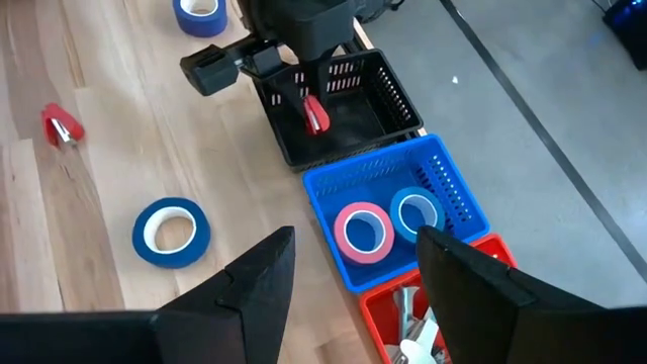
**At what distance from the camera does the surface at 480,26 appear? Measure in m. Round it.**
1.9m

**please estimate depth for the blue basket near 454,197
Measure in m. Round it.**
0.3m

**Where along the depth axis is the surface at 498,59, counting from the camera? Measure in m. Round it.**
1.8m

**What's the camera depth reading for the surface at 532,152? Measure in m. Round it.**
1.5m

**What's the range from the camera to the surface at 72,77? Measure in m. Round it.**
0.4m

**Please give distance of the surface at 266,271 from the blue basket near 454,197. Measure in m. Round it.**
0.3m

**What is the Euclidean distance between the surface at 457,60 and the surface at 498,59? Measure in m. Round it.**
0.3m

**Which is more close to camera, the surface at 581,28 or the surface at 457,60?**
The surface at 457,60

